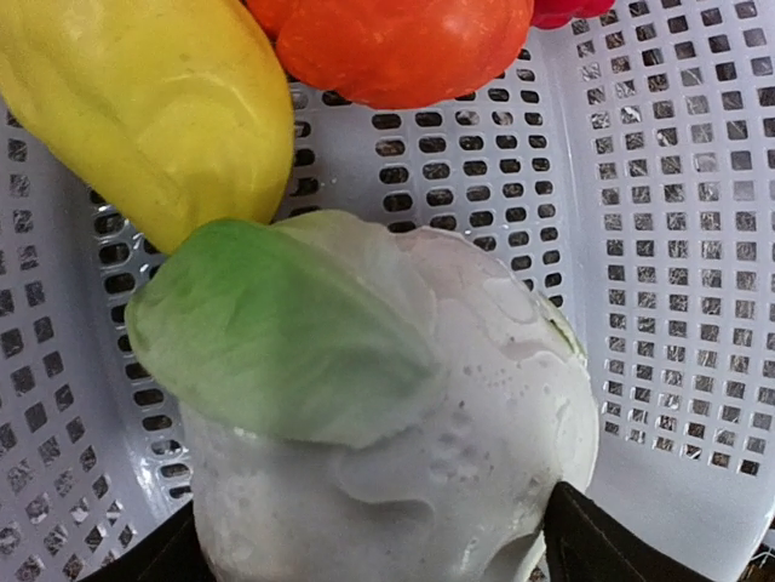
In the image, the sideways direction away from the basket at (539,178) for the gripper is left.
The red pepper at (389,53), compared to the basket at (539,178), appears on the left side in the image.
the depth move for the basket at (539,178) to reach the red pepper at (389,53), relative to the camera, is closer
